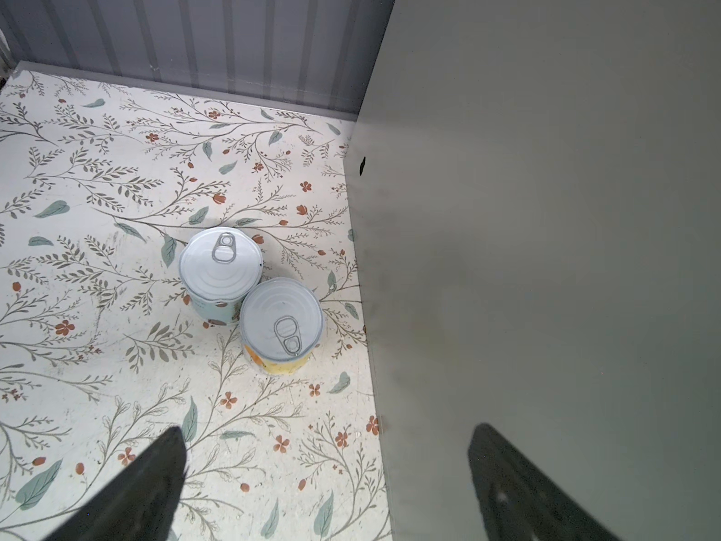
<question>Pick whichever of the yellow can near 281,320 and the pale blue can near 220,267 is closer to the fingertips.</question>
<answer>yellow can</answer>
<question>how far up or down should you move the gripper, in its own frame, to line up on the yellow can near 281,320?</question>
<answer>7.5 cm down</answer>
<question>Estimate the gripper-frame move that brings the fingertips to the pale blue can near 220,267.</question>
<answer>9.7 cm left, 4.1 cm down and 19.5 cm forward</answer>
